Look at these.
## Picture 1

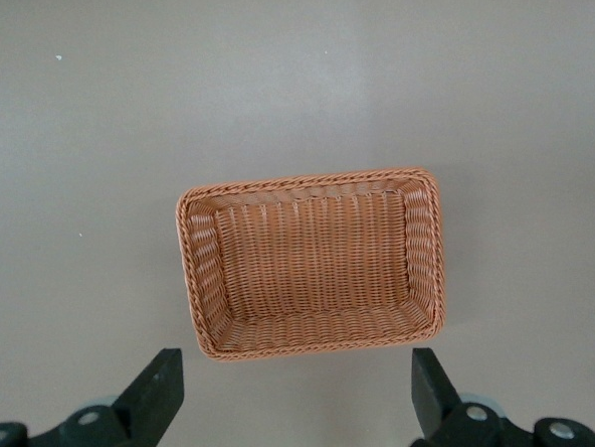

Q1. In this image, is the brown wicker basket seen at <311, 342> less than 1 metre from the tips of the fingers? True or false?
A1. true

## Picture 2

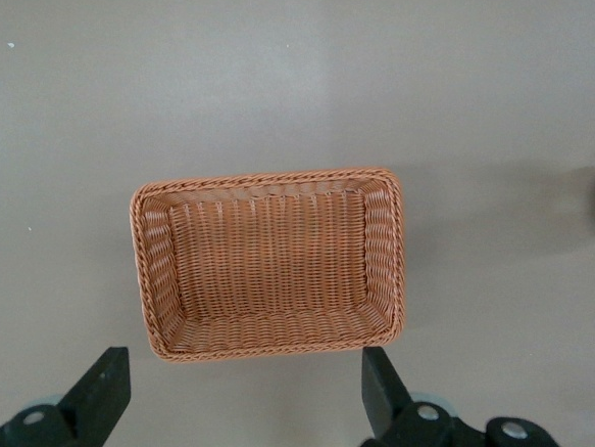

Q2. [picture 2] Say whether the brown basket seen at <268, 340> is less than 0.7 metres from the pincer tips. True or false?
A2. true

